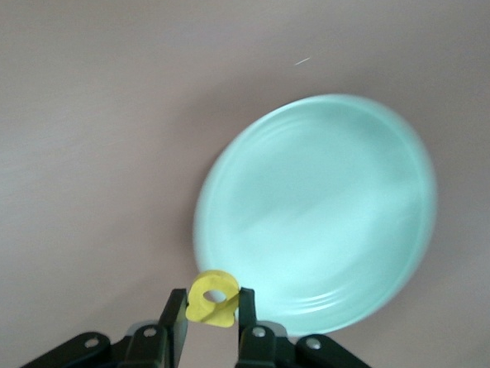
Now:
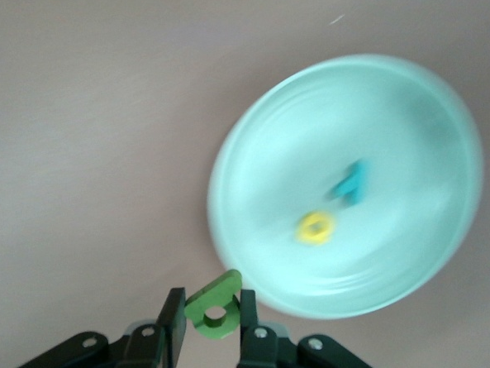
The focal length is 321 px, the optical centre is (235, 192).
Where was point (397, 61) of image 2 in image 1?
[354, 98]
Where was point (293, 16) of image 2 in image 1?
[262, 57]
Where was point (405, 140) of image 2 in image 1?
[364, 167]
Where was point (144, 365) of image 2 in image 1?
on the gripper
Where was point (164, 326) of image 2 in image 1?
on the gripper
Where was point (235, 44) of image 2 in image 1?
[209, 82]
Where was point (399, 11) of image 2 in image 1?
[354, 55]
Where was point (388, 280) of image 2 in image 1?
[355, 295]
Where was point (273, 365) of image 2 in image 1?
on the gripper
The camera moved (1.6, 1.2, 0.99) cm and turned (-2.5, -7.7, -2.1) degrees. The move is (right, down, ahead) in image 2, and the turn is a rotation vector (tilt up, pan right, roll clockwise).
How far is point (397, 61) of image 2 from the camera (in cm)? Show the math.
Match in image 1: (354, 98)
Lens distortion: small
Without the rotation = (354, 98) rotated by (2.5, 7.7, 2.1) degrees = (412, 82)
Disparity in y = 82 - 61 = 21 px
Pixels from centre = 82 - 192 = -110 px
Depth = (focal length × move down - pixels from centre × move ahead) / disparity = (321 × 1.2 - (-110) × 0.99) / 21 = (385.2 - (-108.9)) / 21 = 494.1 / 21 = 23.5 cm
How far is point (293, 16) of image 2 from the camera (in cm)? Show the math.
Match in image 1: (262, 57)
Lens distortion: small
Without the rotation = (262, 57) rotated by (2.5, 7.7, 2.1) degrees = (313, 39)
Disparity in y = 39 - 16 = 23 px
Pixels from centre = 39 - 192 = -153 px
Depth = (focal length × move down - pixels from centre × move ahead) / disparity = (321 × 1.2 - (-153) × 0.99) / 23 = (385.2 - (-151.47)) / 23 = 536.67 / 23 = 23.3 cm
